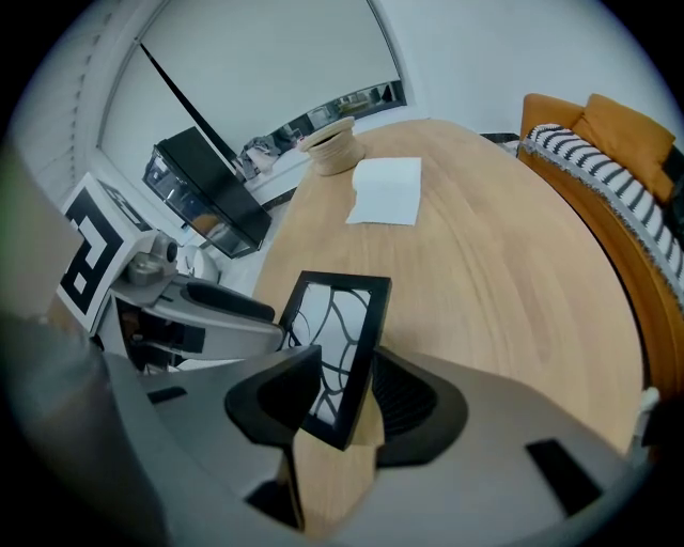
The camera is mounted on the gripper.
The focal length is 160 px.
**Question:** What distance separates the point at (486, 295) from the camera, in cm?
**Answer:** Approximately 11.1 cm.

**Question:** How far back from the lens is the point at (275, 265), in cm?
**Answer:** Close to 24.8 cm.

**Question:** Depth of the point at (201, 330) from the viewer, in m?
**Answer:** Around 0.075 m.

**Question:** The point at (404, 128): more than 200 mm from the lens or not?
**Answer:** yes

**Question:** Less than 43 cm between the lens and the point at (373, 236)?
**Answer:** yes

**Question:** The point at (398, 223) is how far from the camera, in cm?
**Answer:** 19.1 cm or so.

